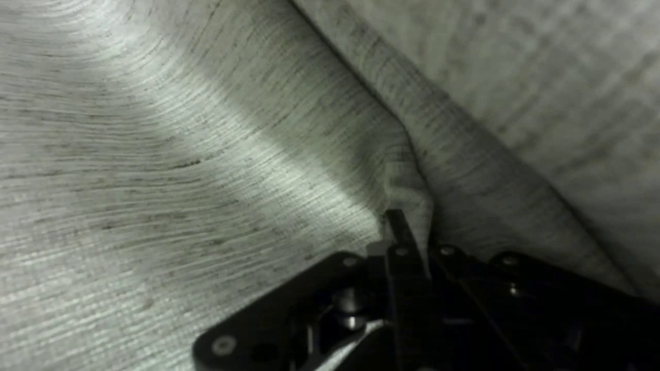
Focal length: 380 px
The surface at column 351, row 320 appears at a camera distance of 12.3 centimetres.
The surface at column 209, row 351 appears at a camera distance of 8.4 centimetres.
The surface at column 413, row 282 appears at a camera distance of 10.2 centimetres.
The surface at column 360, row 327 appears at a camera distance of 12.3 centimetres.
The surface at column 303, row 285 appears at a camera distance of 10.7 centimetres.
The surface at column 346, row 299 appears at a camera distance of 11.9 centimetres.
